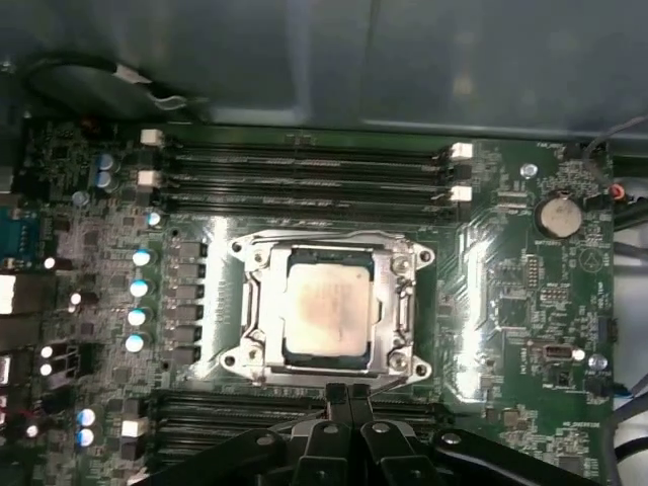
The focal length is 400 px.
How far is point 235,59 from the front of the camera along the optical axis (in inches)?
6.01

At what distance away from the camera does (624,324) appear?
0.697 ft

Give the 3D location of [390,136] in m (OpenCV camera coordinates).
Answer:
(0.035, -0.057, 0.204)

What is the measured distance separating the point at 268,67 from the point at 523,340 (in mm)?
174

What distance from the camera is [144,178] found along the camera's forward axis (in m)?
0.186

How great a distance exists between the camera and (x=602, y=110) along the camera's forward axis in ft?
0.568

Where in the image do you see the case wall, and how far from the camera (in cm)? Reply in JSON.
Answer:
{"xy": [304, 60], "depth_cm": 14.8}

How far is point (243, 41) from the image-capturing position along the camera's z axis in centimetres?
13.9

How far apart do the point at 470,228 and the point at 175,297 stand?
0.151 metres

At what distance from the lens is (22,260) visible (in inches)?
7.79

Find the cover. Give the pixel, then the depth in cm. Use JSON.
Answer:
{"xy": [398, 304], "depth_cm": 19.4}

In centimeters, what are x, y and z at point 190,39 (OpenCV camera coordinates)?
(-4.6, -7.4, 14.1)

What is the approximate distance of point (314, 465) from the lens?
0.300 feet

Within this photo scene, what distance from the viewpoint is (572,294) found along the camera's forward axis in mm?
200

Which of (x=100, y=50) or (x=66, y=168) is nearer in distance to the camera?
(x=100, y=50)

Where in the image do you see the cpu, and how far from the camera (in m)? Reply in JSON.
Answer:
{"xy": [327, 308], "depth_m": 0.192}

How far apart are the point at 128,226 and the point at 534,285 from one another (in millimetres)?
207

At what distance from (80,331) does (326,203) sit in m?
0.138

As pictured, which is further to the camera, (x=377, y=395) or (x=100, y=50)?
(x=377, y=395)

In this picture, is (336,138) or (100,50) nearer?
(100,50)
